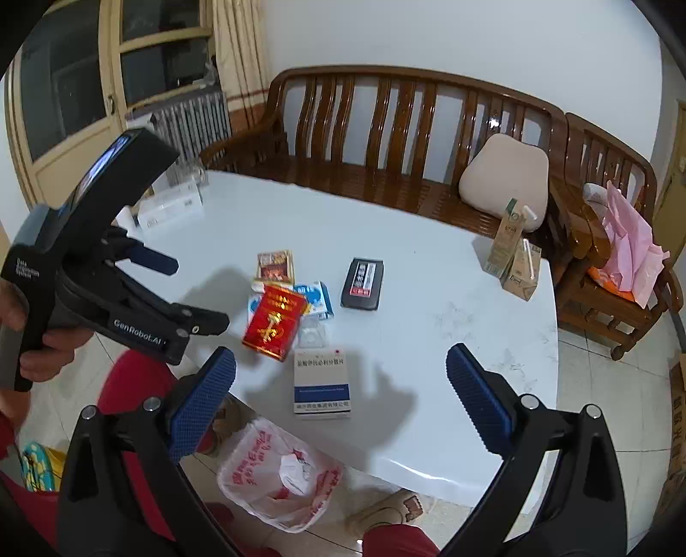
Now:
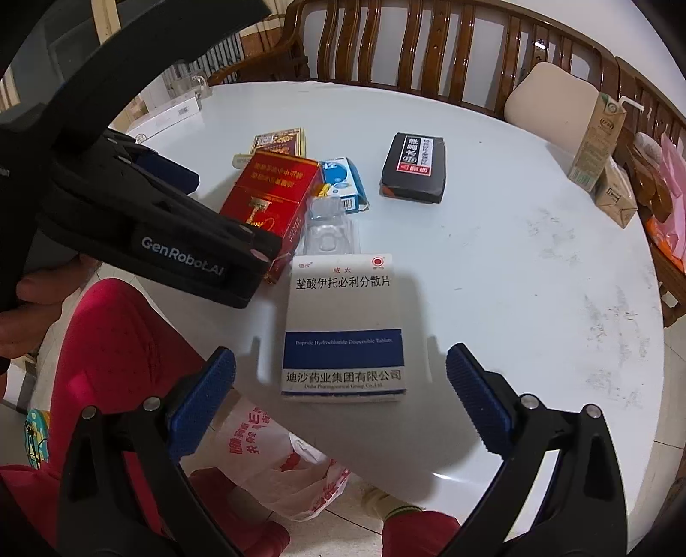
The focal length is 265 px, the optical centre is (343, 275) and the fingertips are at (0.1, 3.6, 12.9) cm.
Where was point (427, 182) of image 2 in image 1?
[367, 300]
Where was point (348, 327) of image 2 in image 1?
[323, 383]
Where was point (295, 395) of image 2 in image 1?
[301, 414]
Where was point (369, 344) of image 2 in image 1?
[333, 391]
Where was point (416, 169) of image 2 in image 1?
[361, 292]
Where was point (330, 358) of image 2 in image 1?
[315, 397]
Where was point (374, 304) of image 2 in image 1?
[335, 373]
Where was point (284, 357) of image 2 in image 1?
[294, 398]
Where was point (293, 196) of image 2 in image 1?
[292, 316]
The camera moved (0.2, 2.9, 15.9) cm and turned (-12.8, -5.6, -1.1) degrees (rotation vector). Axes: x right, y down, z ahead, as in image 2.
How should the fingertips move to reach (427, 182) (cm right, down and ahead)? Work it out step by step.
Same point in image 1: (367, 300)
Lens distortion: too large to triangulate
Depth by eye ~ 18.9 cm
Right of the camera ~ 6.5 cm
Down from the camera ~ -7.2 cm
Offset = (right, down, depth) - fingertips = (6.5, -7.2, 18.9) - (0.1, 3.6, 12.9) = (6.4, -10.8, 6.0) cm
If I closed now, would that point be between the fingertips? no
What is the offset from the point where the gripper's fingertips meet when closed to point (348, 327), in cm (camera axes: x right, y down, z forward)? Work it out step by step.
Same point in image 1: (323, 383)
Lens distortion: small
With the camera's turn undone = (323, 383) rotated by (12.8, 5.6, 1.1) degrees = (348, 318)
Disparity in y = 318 - 327 = -9 px, too small to triangulate
Depth by eye ~ 13.2 cm
Right of the camera = (x - centre x) * depth / focal length = (348 - 343) * 13.2 / 265 = 0.2 cm
Down from the camera = (y - centre y) * depth / focal length = (327 - 275) * 13.2 / 265 = 2.6 cm
Offset = (right, down, depth) - fingertips = (0.2, 2.6, 13.2) - (0.1, 3.6, 12.9) = (0.1, -1.0, 0.3) cm
If I closed now, would that point be between the fingertips? maybe
